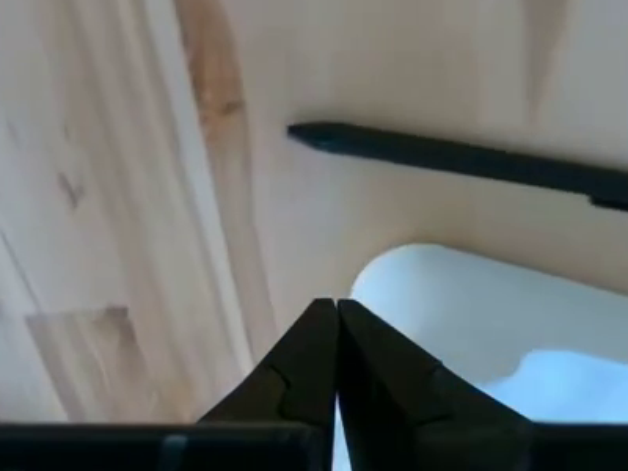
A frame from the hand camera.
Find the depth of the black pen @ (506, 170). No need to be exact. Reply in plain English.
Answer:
As far as I can tell, the black pen @ (506, 170) is 16 cm from the camera.
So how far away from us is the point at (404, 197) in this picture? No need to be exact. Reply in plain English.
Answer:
The distance from the camera to the point at (404, 197) comes out to 17 cm.
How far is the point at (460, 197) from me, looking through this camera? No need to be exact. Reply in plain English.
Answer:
The camera sees the point at (460, 197) at a depth of 17 cm.
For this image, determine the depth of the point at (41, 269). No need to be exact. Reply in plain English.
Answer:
Relative to the camera, the point at (41, 269) sits at a depth of 19 cm.
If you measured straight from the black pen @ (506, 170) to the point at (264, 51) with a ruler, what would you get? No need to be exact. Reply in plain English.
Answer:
The point at (264, 51) lies at a distance from the black pen @ (506, 170) of about 8 cm.
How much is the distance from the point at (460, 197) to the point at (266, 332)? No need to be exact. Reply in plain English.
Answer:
The segment joining the point at (460, 197) and the point at (266, 332) has a length of 9 cm.
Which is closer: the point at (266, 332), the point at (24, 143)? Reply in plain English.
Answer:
Of the point at (266, 332) and the point at (24, 143), the shallower in depth is the point at (24, 143).
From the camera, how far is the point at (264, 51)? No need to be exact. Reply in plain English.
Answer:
Seen from the camera, the point at (264, 51) lies at a depth of 15 cm.
